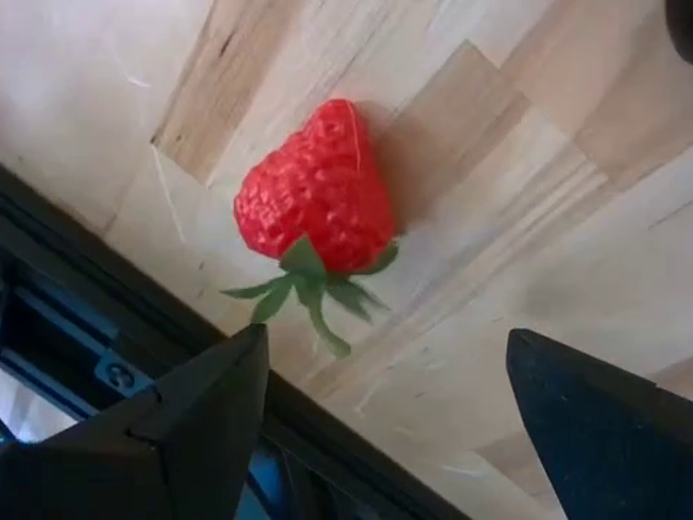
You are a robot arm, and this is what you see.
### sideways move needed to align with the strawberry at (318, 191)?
1.5 cm to the left, more or less.

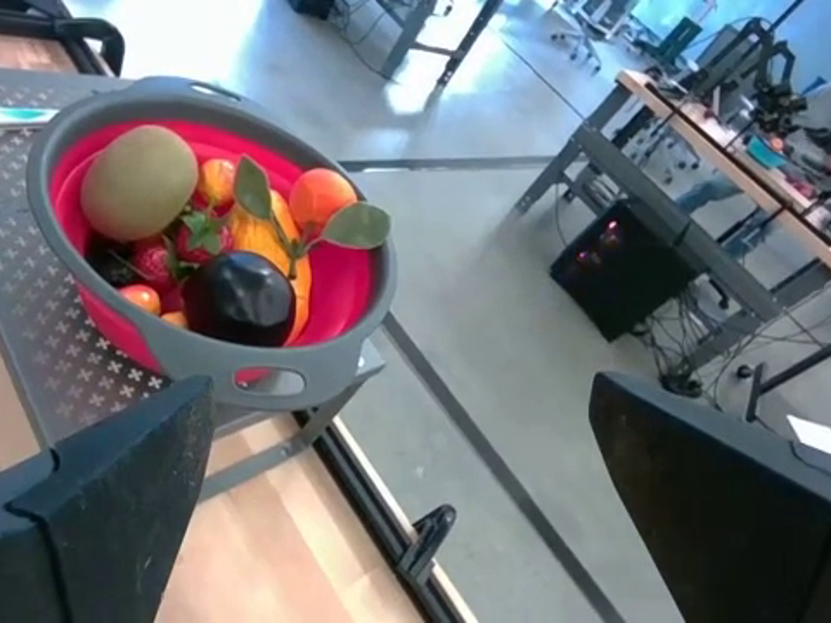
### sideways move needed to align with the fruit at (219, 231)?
9.7 cm to the left, more or less.

